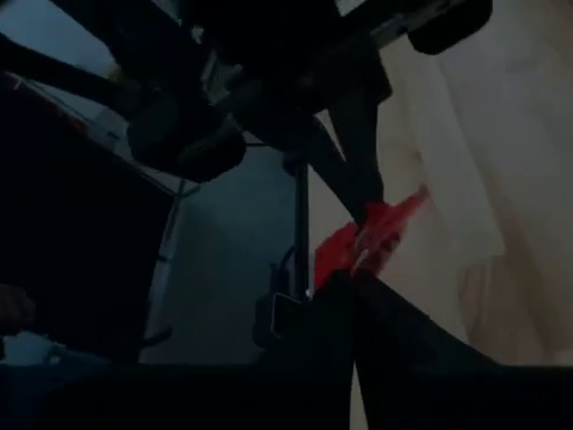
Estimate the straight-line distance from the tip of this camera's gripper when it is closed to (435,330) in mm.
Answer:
41

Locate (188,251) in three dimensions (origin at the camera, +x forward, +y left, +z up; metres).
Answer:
(2.380, 0.585, -0.219)

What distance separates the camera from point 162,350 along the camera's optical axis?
6.692 feet

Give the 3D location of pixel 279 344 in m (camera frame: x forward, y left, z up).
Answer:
(0.065, 0.001, -0.022)

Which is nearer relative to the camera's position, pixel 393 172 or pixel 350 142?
pixel 350 142

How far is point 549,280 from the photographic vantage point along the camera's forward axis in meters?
0.26

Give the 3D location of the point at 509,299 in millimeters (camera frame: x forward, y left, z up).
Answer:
(271, -162, -62)

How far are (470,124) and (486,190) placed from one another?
0.268 ft

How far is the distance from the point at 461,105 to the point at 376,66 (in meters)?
0.26

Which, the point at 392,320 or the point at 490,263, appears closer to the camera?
the point at 392,320

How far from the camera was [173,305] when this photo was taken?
218.5 centimetres

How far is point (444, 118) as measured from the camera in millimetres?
398

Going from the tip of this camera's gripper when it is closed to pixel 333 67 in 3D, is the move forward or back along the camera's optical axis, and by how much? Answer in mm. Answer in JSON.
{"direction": "forward", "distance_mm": 61}

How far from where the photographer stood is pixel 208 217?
2.41 m

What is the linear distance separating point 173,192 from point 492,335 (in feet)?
9.15

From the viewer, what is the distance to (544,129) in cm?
31.5

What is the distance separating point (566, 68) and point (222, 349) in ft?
5.48

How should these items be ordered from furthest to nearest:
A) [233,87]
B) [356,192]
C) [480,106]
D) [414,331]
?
1. [480,106]
2. [233,87]
3. [356,192]
4. [414,331]

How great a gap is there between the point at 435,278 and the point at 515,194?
0.314 ft

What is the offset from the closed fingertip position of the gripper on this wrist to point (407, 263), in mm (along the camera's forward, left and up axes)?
(236, -91, -24)

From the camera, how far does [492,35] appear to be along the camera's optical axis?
410mm

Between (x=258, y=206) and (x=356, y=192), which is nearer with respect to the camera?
(x=356, y=192)

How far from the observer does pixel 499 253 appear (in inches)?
11.46

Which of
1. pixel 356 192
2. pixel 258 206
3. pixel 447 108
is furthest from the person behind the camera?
pixel 258 206

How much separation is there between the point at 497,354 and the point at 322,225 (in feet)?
0.75

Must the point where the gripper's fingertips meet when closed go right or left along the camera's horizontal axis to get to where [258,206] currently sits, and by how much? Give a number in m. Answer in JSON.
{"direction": "left", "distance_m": 0.165}

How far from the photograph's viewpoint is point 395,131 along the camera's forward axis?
439 millimetres
